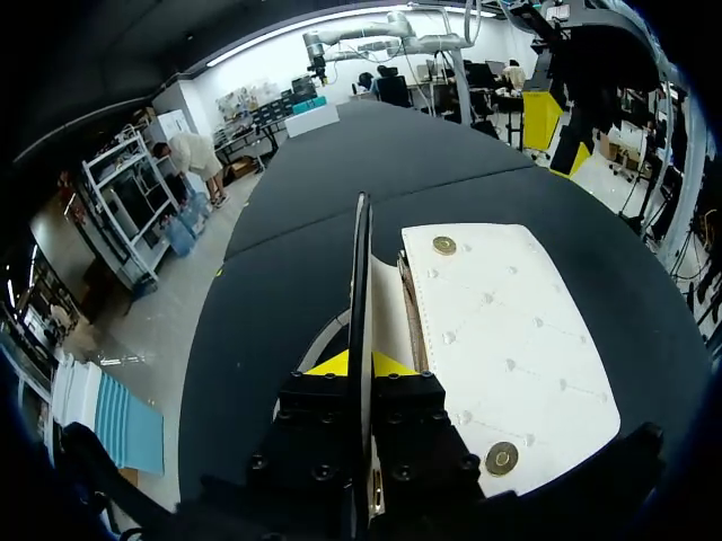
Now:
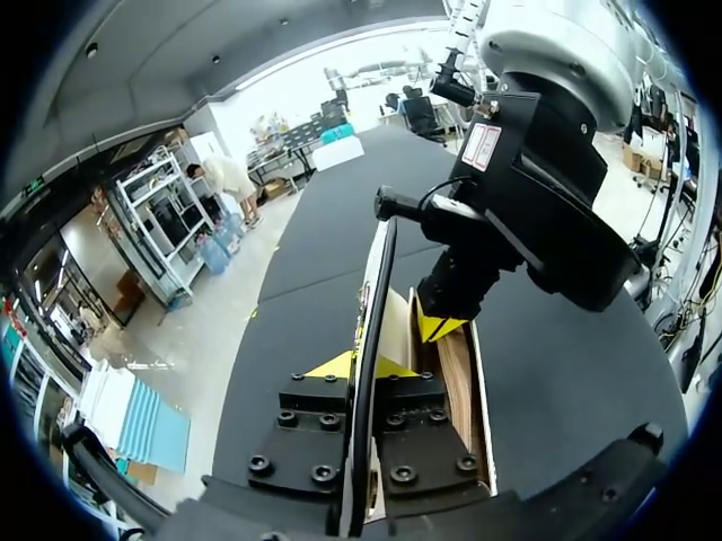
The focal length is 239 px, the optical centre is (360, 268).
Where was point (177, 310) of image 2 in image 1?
[143, 297]
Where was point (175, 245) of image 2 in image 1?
[140, 227]
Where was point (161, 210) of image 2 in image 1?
[126, 191]
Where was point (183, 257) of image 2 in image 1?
[148, 241]
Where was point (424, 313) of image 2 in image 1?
moved
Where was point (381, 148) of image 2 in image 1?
[358, 115]
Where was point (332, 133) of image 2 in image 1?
[304, 104]
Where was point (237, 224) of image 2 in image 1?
[202, 204]
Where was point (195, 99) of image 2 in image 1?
[165, 77]
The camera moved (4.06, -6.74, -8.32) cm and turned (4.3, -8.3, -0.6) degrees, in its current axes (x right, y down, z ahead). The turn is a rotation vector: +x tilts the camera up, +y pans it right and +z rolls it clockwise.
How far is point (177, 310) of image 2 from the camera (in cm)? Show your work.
Match in image 1: (143, 297)
Lens distortion: too large to triangulate
Depth by eye ≈ 256.0 cm
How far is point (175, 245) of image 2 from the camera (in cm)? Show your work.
Match in image 1: (140, 227)
Lens distortion: too large to triangulate
Depth by eye ≈ 278.5 cm
